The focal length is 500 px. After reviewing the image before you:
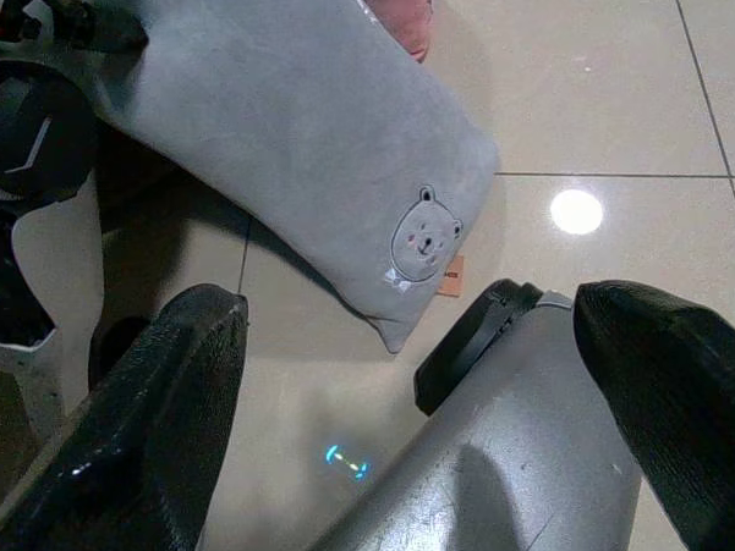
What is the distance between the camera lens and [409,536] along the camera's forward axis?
125 millimetres

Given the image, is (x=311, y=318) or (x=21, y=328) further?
(x=311, y=318)

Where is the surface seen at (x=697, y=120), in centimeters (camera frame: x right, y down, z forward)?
(40.7, -19.2, 60.1)

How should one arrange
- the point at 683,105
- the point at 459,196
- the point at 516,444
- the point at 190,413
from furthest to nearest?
1. the point at 683,105
2. the point at 459,196
3. the point at 516,444
4. the point at 190,413

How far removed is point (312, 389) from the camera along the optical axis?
53.9cm

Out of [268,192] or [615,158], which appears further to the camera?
[615,158]

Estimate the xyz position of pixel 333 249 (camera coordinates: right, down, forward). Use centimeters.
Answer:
(-3.2, -2.4, 46.5)

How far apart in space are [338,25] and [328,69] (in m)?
0.035

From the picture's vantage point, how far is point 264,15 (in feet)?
1.156

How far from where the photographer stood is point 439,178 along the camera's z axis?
1.568ft

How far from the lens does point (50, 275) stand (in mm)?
375

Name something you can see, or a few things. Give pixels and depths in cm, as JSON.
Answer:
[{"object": "little orange tag", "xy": [450, 274], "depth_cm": 56.1}]

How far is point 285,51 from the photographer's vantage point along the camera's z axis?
0.367m

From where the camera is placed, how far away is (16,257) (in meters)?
0.337

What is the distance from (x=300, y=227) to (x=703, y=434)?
40.1 centimetres

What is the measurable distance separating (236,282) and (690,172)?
1.806ft

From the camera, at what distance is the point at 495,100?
63.1 centimetres

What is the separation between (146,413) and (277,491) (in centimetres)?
49.4
